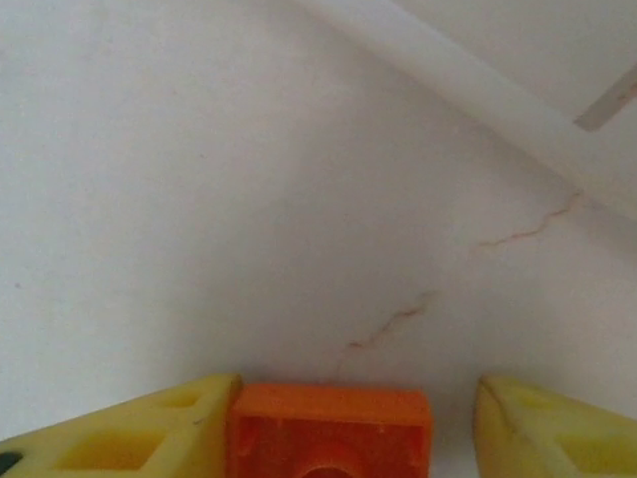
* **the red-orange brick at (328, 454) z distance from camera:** 0.085 meters
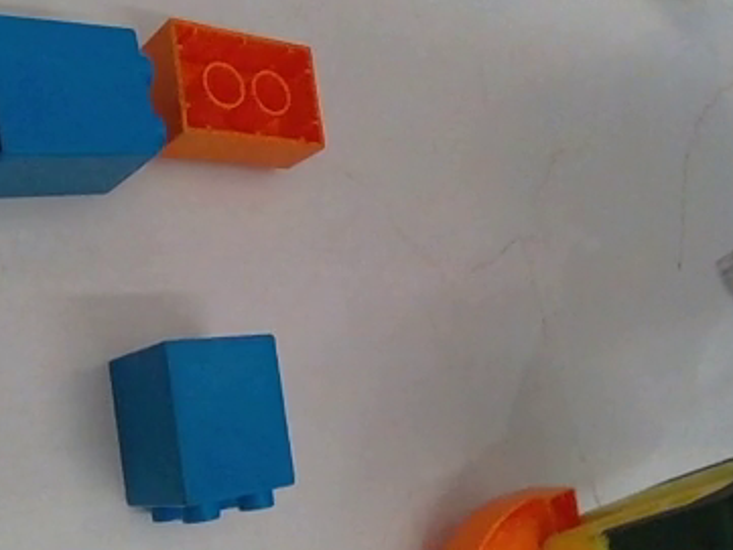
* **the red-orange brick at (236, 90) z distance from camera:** 0.224 meters
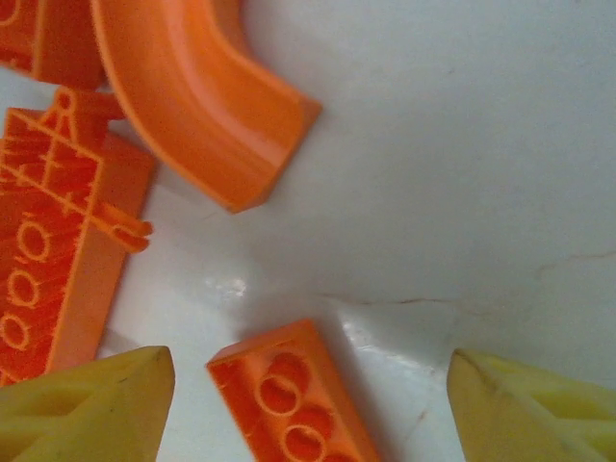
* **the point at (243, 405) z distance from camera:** 0.107 meters
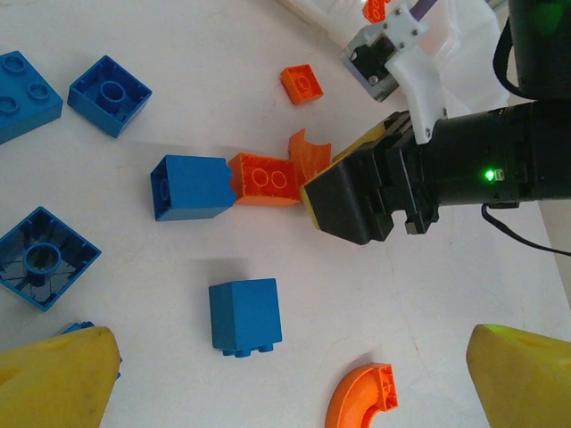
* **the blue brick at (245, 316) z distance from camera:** 0.201 meters
